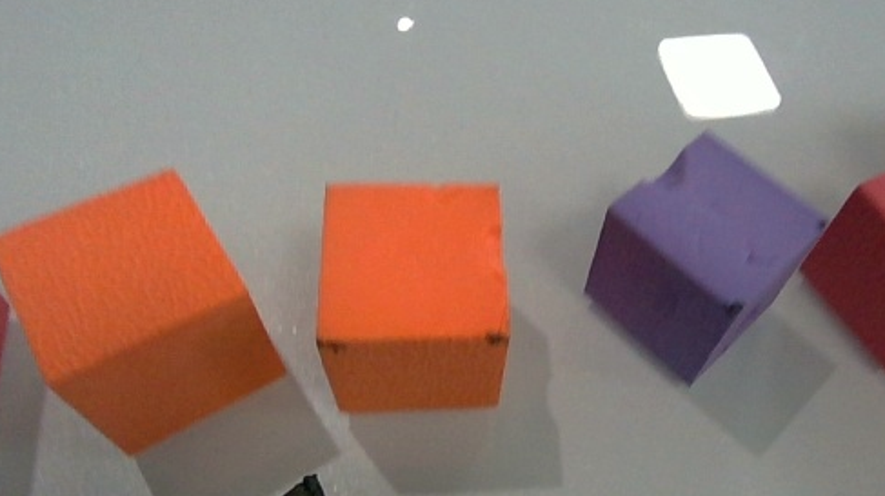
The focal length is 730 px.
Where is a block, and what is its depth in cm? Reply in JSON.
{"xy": [137, 315], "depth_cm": 21.1}
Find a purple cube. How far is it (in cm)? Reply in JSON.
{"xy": [698, 248], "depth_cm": 24.9}
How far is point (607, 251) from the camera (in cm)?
27.1
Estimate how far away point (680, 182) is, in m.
0.26
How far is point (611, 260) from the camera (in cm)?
27.2
